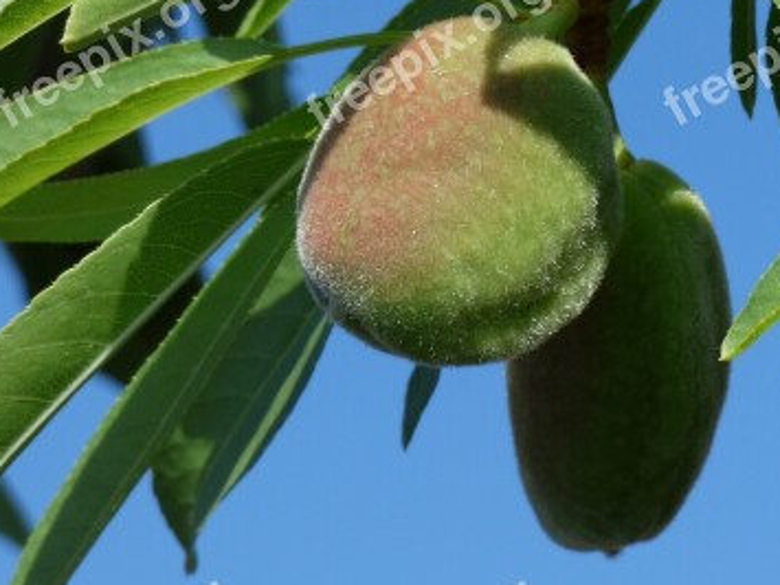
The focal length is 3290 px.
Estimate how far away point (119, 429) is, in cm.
35.3
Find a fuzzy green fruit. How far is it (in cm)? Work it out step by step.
Pixel: (627, 379)
Opposite edges: (578, 546), (684, 185)
Size in pixels = √((684 - 578)² + (546 - 185)²) = 376 px
Real size ≈ 4.0 cm
Distance = focal length × real size / size in pixels = 3290 × 4.0 / 376 = 35.0 cm
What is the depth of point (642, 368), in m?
0.35
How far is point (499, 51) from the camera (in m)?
0.34
